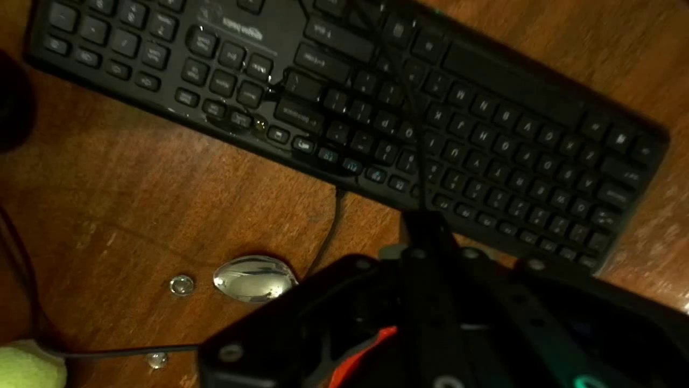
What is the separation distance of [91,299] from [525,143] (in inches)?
14.63

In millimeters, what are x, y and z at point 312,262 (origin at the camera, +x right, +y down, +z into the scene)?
(-29, 57, 334)

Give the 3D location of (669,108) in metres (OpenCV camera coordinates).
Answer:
(0.254, -0.069, 0.311)

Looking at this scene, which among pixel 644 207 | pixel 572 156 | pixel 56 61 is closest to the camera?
pixel 56 61

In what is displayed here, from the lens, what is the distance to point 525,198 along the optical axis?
1.006 ft

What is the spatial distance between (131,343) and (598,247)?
403mm

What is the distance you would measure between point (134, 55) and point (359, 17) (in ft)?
0.49

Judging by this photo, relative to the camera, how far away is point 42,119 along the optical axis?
28.6cm

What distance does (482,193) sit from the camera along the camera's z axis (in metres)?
0.30

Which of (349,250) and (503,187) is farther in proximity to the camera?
(349,250)

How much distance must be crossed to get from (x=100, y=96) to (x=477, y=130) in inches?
10.72

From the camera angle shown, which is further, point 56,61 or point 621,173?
point 621,173

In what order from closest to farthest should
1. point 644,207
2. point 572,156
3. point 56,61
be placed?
point 56,61, point 572,156, point 644,207

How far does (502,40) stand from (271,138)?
182mm

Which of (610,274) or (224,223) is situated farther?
(610,274)

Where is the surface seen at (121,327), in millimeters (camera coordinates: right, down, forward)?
(-195, 115, 342)

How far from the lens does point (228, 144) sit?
0.28 meters

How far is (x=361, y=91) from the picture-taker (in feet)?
0.90

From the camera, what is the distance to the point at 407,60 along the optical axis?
271 millimetres

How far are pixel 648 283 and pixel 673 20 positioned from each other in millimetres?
224

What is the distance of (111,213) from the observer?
0.31m

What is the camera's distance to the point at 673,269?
359 mm

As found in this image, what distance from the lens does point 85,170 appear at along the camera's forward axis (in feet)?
0.98
